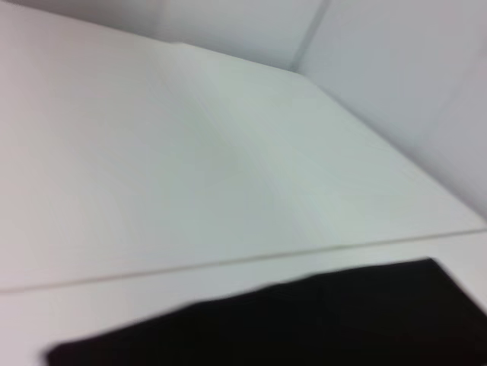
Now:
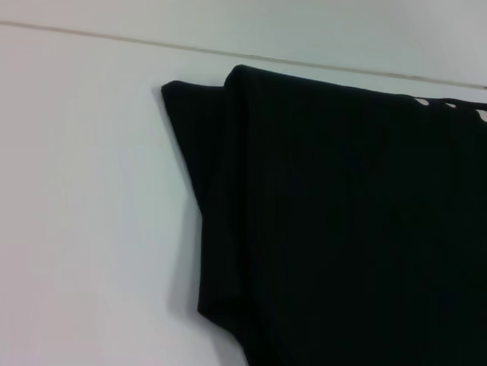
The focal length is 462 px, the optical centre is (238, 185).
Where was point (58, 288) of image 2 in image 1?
out of view
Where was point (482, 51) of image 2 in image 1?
[331, 209]
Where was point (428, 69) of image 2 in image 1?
[287, 240]
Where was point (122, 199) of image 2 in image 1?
out of view
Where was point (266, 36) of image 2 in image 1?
[139, 246]
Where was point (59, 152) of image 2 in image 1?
out of view
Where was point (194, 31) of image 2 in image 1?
[68, 260]
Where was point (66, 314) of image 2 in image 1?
out of view
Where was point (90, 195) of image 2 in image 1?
out of view
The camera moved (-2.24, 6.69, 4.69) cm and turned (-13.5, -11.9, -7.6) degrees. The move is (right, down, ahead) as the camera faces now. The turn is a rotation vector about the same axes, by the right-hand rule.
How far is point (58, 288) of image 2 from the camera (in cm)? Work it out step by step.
In image 1: out of view, so can't triangulate
Depth ≈ 19.0 cm
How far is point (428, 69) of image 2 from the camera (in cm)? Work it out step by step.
In image 1: (287, 240)
Lens distortion: small
Without the rotation = (287, 240) rotated by (13.5, 11.9, 7.6) degrees = (387, 143)
Shift in y = 143 − 69 = 74 px
Pixels from centre = 143 − 185 = -42 px
Depth = (focal length × move down − pixels from centre × move ahead) / shift = (462 × 6.69 − (-42) × 4.69) / 74 = (3090.78 − (-196.98)) / 74 = 3287.76 / 74 = 44.4 cm
